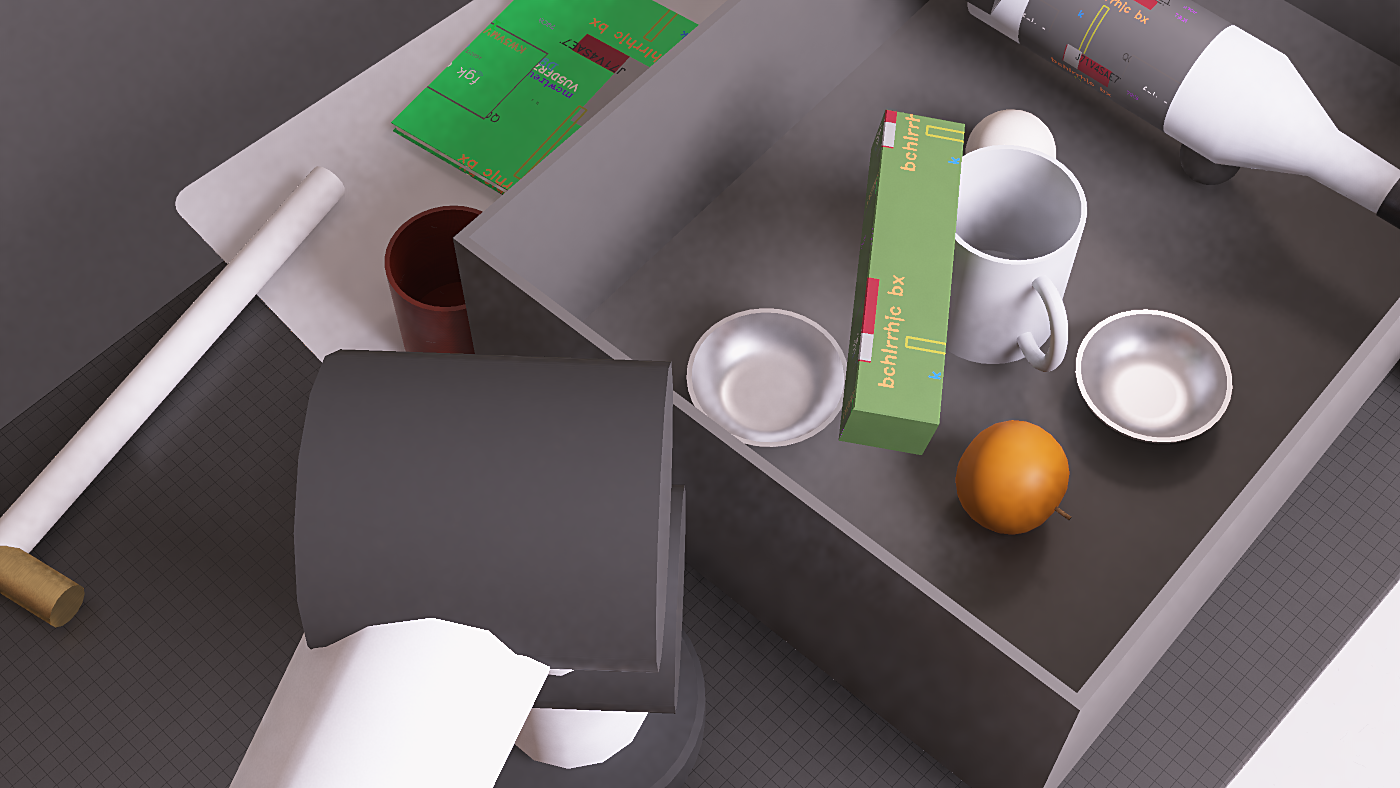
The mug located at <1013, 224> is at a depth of 115 centimetres.
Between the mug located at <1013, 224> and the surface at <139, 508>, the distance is 55 centimetres.
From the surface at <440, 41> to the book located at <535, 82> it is 8 centimetres.
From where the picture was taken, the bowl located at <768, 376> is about 113 centimetres away.
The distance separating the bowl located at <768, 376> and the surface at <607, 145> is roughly 18 centimetres.
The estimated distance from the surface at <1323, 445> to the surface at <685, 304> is 39 centimetres.
